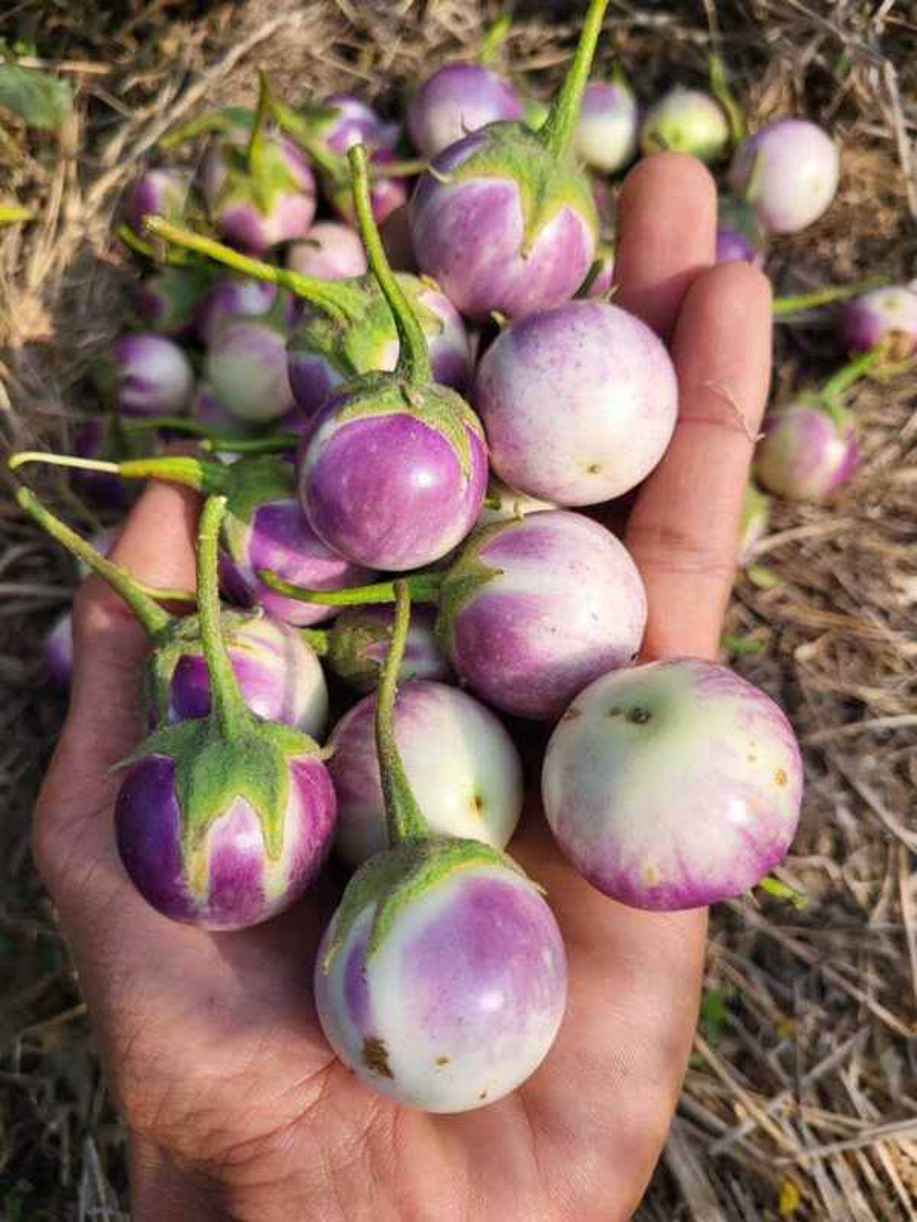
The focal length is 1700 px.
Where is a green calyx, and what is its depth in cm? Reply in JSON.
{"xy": [405, 828], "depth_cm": 27.1}
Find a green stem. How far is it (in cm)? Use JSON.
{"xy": [385, 743], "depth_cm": 27.5}
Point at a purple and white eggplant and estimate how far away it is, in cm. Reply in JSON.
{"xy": [439, 953], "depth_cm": 25.6}
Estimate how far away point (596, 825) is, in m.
0.275
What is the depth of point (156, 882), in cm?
27.2
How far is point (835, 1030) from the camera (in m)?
0.385
